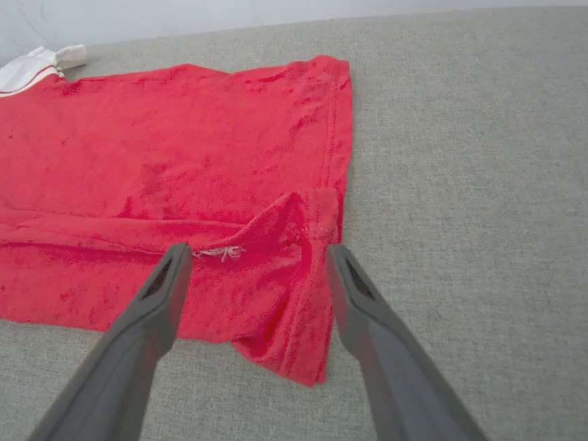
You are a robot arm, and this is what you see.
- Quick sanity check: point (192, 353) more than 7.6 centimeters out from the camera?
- Yes
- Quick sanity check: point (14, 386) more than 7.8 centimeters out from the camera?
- Yes
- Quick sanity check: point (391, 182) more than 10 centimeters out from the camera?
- Yes
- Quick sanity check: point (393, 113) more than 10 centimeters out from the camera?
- Yes
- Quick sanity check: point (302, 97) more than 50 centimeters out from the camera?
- No
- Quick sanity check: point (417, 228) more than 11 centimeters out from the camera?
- Yes
